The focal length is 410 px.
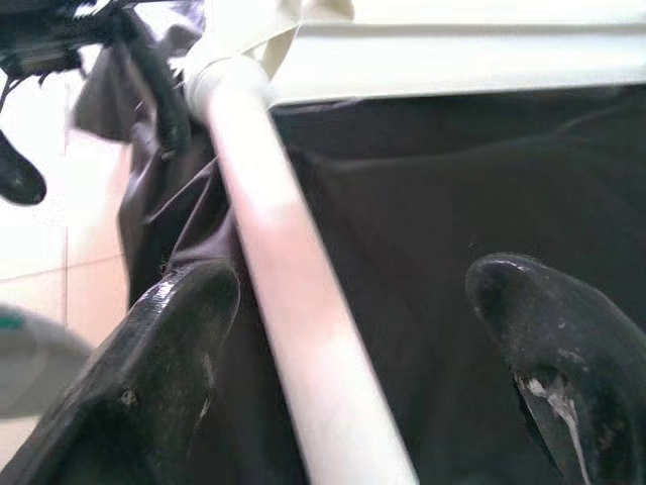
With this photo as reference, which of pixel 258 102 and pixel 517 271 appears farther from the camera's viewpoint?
pixel 258 102

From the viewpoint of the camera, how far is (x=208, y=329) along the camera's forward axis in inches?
3.29

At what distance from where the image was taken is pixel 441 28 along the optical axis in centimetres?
28.8

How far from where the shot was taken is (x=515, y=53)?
1.030 feet

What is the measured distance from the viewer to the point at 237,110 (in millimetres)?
241

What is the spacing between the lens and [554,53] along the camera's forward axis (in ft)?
1.061

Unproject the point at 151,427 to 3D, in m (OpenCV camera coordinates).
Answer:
(-0.026, 0.029, 0.062)

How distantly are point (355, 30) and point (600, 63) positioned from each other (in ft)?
0.722

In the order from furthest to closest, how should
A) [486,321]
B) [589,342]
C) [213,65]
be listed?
[213,65], [486,321], [589,342]

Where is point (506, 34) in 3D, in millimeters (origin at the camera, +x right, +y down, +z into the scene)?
(136, -151, 303)

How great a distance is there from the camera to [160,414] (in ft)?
0.210

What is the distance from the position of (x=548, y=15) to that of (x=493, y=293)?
0.307 metres

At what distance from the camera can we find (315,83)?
0.946 feet

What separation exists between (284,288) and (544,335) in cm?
12.3

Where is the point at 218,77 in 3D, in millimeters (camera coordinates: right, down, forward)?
(-64, -98, 249)

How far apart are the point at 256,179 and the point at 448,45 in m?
0.187

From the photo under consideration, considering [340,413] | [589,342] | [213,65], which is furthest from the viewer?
[213,65]

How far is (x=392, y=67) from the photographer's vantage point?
0.296 meters

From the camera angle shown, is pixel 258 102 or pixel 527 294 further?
pixel 258 102

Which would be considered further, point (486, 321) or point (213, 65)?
point (213, 65)

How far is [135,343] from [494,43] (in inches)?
13.02

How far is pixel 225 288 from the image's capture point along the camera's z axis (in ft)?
0.304

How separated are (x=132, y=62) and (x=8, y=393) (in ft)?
0.947
